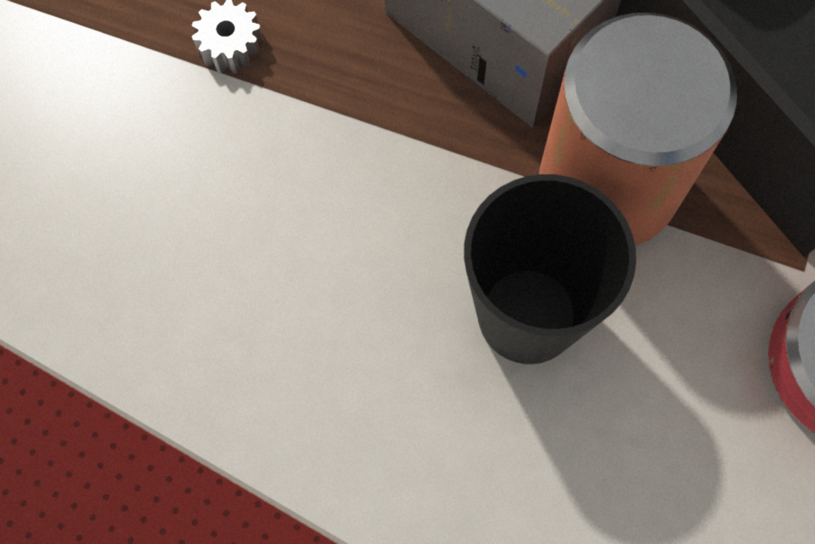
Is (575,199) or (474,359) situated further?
(474,359)

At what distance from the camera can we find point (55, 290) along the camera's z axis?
0.52m

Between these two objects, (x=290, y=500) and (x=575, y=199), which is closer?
(x=575, y=199)

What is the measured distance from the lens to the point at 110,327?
0.52m

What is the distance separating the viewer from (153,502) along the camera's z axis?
1.19 m

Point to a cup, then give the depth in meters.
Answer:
(546, 264), 0.510 meters

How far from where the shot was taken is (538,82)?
0.51m

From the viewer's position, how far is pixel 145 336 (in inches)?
20.31

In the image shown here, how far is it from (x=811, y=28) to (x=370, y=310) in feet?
0.95

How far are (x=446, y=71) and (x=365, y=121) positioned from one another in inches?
2.13

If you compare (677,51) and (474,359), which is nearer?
(677,51)

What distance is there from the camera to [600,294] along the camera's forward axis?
1.524 feet

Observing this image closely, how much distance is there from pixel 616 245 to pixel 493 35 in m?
0.13

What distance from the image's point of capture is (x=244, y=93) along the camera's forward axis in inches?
22.04

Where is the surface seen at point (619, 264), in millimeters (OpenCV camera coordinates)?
(92, -3, 440)

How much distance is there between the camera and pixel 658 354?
509mm

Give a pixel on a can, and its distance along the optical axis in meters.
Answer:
(641, 115), 0.429 meters

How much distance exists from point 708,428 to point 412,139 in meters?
0.21

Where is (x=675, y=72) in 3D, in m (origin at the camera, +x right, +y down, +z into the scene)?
(0.115, -0.085, 0.436)
